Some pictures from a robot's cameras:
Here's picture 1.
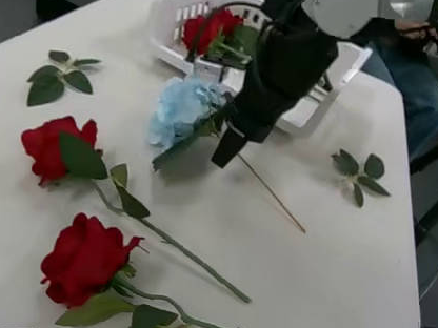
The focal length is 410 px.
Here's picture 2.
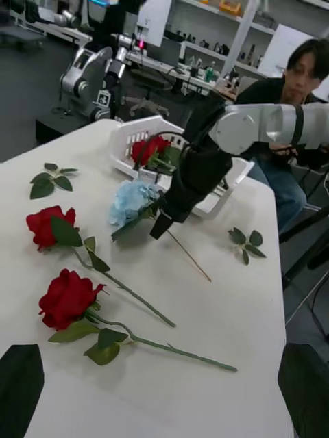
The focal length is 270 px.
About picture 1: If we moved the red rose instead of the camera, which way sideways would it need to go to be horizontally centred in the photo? Right
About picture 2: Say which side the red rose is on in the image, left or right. Left
